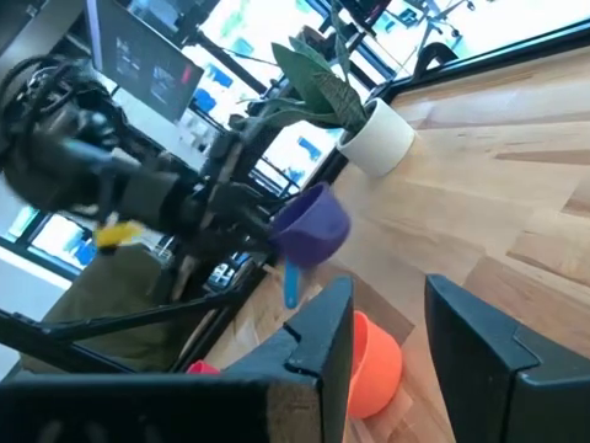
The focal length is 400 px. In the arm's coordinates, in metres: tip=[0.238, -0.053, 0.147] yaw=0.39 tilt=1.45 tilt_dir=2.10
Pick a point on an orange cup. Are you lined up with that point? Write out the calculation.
Orange cup: at (376, 373)
Spot straight below the gripper: right of the picture
Offset right in the picture: about -0.130 m
Offset up in the picture: about 0.115 m
Picture right, in the arm's axes = (cos(yaw), sin(yaw)) = (cos(0.39), sin(0.39)) = (0.925, 0.380)
Picture up, in the arm's axes = (-sin(yaw), cos(yaw)) = (-0.380, 0.925)
Move = offset right * picture right + offset up * picture up = -0.130 * (0.925, 0.380) + 0.115 * (-0.380, 0.925) = (-0.164, 0.057) m
Goal = tip + move = (0.238, -0.053) + (-0.164, 0.057) = (0.074, 0.004) m
Distance to move = sqrt((-0.164)^2 + 0.057^2) = 0.174 m
Lined up (within 0.02 m)? 0.174 >= 0.02, so no
